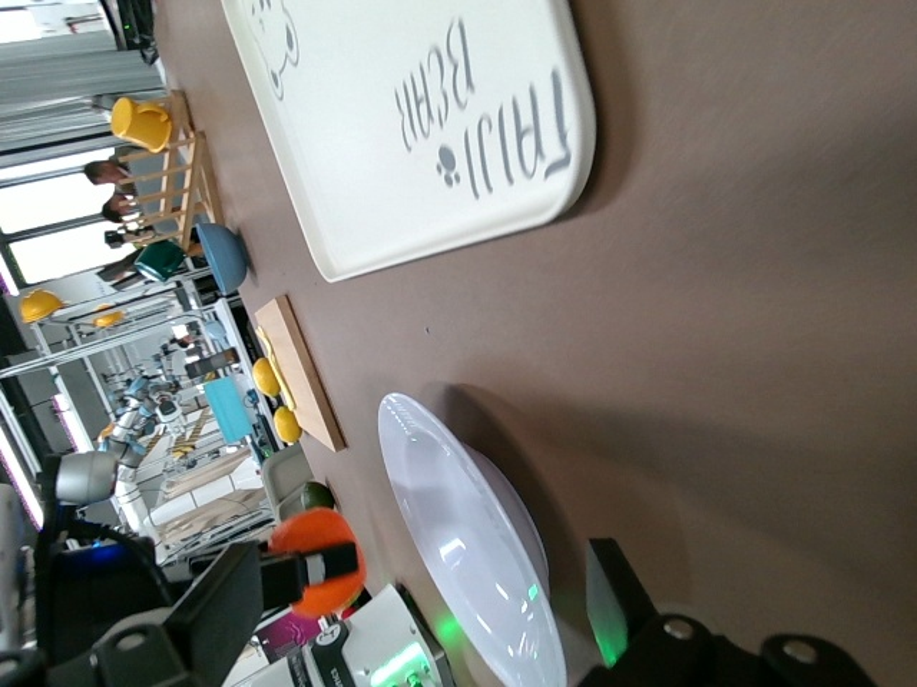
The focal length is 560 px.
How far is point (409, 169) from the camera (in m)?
0.297
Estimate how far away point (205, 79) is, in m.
0.725
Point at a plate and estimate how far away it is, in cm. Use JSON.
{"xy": [466, 536], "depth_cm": 42.3}
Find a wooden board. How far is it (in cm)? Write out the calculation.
Position in the image: (313, 411)
Endpoints: (269, 302), (327, 447)
Apparent span = √((327 − 269)² + (447 − 302)²) = 156 px
Actual span ≈ 24.2 cm
Distance from the camera = focal length × actual span ÷ apparent span = 560 × 24.2 ÷ 156 = 86.9 cm
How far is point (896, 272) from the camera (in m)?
0.120
